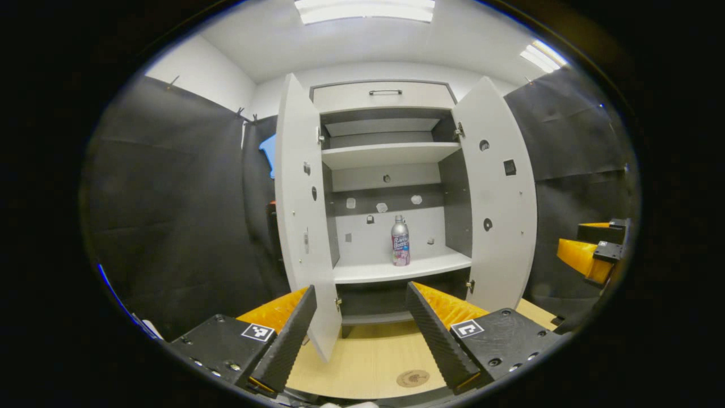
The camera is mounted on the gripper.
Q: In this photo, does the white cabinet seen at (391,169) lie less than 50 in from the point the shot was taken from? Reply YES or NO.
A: YES.
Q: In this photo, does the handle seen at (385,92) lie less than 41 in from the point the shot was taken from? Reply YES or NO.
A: YES.
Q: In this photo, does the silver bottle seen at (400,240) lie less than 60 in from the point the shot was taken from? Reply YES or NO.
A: YES.
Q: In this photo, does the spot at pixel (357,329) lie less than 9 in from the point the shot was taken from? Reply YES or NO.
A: NO.
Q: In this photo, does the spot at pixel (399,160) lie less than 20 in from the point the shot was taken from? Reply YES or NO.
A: NO.
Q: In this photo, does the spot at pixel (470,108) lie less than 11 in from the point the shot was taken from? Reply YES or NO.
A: NO.
